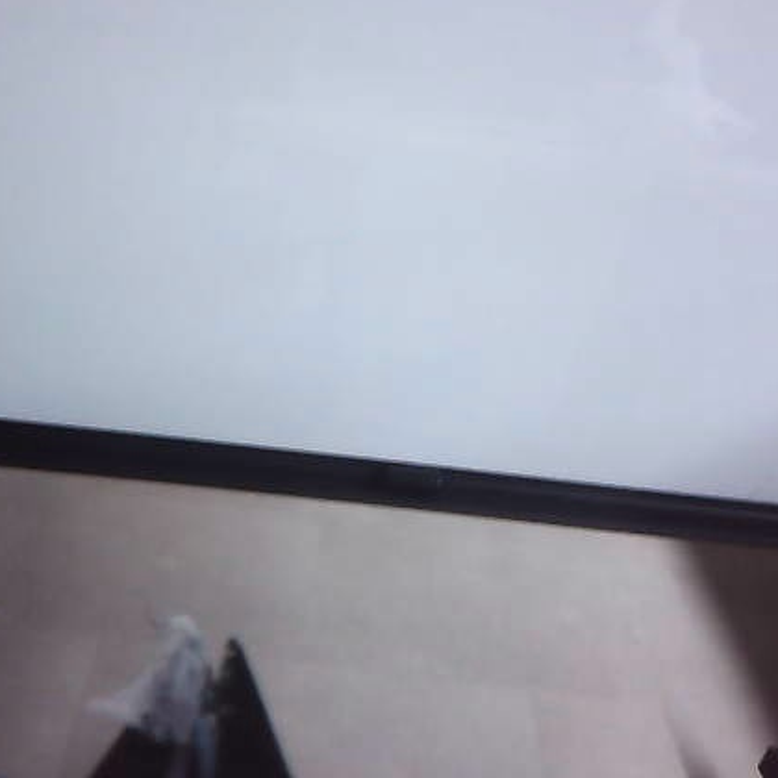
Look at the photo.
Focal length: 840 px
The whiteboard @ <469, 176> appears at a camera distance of 42.0 centimeters.
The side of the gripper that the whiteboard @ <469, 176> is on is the right.
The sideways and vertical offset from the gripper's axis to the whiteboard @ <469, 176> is 9.6 centimeters to the right and 5.5 centimeters down.
